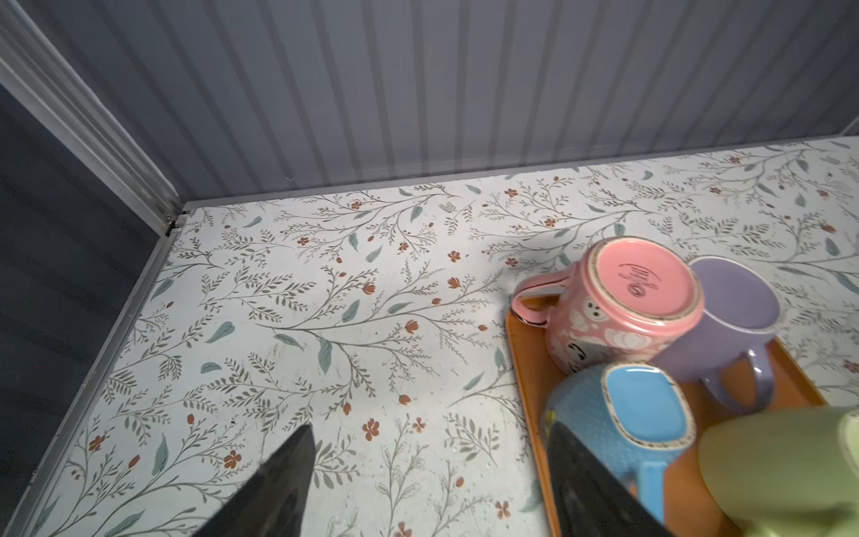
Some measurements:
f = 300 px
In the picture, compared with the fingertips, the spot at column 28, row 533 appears lower.
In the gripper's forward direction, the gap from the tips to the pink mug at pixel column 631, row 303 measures 12.0 cm.
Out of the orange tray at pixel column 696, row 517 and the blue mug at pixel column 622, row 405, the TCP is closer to the blue mug.
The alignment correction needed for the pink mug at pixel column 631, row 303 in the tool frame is 14.7 cm right and 3.0 cm down.
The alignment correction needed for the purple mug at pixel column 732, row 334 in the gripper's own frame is 24.0 cm right and 6.1 cm down.
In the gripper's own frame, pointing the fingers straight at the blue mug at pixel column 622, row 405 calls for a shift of 12.3 cm right and 7.0 cm down.
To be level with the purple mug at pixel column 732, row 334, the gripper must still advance 12.5 cm.
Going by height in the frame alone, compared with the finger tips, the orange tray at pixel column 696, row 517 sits lower.
